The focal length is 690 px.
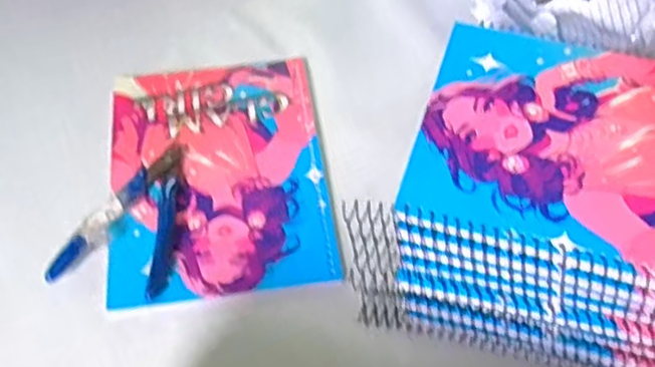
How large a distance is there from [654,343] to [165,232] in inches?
11.55

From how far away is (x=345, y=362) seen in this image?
1.315 ft

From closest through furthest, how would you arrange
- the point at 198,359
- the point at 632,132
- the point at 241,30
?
the point at 632,132, the point at 198,359, the point at 241,30

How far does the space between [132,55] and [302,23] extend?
0.144 m

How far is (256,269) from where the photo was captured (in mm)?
440

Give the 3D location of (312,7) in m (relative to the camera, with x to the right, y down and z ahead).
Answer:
(-0.013, -0.152, 0.597)

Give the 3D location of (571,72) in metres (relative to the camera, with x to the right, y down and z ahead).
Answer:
(0.140, -0.064, 0.399)

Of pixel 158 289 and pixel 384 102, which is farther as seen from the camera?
pixel 384 102

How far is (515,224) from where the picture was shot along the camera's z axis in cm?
33.9

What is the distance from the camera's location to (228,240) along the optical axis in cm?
45.2

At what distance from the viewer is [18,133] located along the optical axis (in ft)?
1.659

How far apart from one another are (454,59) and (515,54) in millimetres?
36

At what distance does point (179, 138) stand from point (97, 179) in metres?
0.064

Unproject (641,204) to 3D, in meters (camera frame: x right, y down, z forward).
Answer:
(0.156, 0.010, 0.345)

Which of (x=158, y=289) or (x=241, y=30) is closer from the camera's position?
(x=158, y=289)

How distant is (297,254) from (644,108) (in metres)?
0.221

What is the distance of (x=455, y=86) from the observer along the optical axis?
15.49 inches

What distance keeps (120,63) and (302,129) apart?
0.172 meters

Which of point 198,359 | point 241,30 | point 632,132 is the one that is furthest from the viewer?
point 241,30

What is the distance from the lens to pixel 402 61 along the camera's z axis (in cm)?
54.7

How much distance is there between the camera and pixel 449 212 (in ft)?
1.130

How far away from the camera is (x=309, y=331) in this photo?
1.349 ft

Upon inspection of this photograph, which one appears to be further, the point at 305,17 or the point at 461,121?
the point at 305,17
